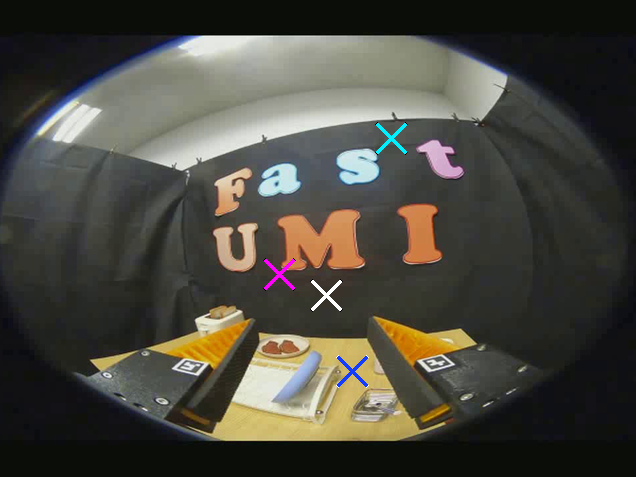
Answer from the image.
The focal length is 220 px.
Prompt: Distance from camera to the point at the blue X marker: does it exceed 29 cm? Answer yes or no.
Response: Yes.

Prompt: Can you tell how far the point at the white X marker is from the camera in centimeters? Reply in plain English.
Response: About 85.7 cm.

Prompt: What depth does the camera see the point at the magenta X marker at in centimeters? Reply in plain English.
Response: 91.9 cm.

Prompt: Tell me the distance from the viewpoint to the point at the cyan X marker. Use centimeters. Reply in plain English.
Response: Approximately 82.3 cm.

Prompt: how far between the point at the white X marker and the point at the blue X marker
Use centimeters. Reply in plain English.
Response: Looks like 38.1 cm.

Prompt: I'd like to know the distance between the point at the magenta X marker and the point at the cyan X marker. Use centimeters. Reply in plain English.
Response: Roughly 85.4 cm.

